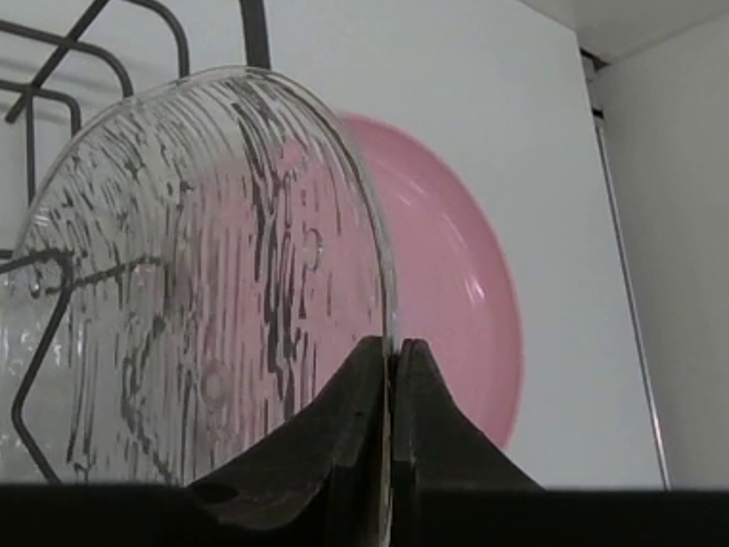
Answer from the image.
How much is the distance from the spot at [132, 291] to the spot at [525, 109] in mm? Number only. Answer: 398
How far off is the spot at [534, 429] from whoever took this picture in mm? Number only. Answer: 458
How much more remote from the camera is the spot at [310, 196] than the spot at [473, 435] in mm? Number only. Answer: 96
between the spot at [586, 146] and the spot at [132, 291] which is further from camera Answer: spot at [586, 146]
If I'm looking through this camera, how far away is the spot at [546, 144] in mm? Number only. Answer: 548
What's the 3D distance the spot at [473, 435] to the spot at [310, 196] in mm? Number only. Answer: 108
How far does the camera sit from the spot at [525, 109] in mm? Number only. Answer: 540
